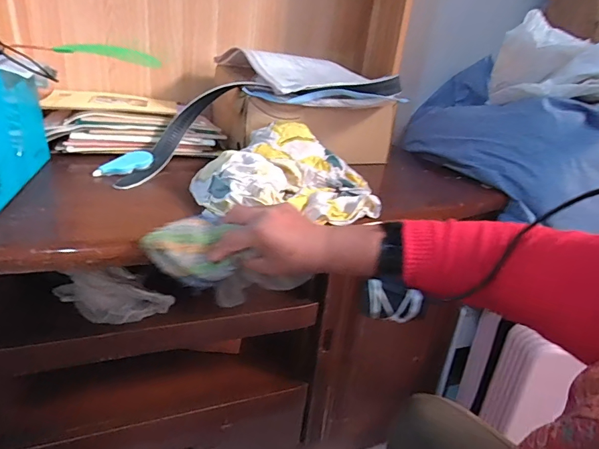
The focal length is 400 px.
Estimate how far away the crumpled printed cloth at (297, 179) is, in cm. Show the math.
Opposite edges: (189, 189), (381, 202)
Actual size ≈ 29.3 cm
Apparent size = sqrt((381 - 189)^2 + (202 - 189)^2) = 192 px
Distance = focal length * actual size / apparent size = 400 * 29.3 / 192 = 61.0 cm
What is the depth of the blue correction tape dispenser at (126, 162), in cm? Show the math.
Opposite edges: (92, 173), (153, 156)
Actual size ≈ 10.7 cm
Apparent size = sqrt((153 - 92)^2 + (173 - 156)^2) = 63 px
Distance = focal length * actual size / apparent size = 400 * 10.7 / 63 = 67.9 cm
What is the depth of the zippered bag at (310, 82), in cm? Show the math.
Opposite edges: (216, 63), (401, 88)
Actual size ≈ 38.3 cm
Apparent size = sqrt((401 - 216)^2 + (88 - 63)^2) = 187 px
Distance = focal length * actual size / apparent size = 400 * 38.3 / 187 = 81.9 cm
